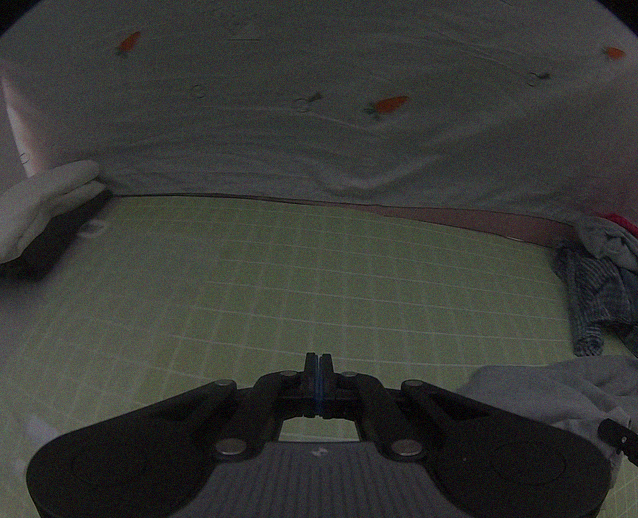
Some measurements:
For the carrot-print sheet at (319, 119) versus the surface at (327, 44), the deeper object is the carrot-print sheet at (319, 119).
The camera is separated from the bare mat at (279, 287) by 15.9 inches.
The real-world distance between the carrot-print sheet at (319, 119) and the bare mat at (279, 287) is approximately 11.7 inches.
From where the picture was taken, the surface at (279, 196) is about 21.6 inches away.
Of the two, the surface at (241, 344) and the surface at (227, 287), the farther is the surface at (227, 287).
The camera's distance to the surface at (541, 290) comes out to 18.1 inches.
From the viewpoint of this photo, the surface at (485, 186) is 20.2 inches away.
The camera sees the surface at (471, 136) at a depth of 17.1 inches.
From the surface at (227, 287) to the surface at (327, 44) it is 16.0 inches.
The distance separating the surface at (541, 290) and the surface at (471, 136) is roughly 12.5 inches.
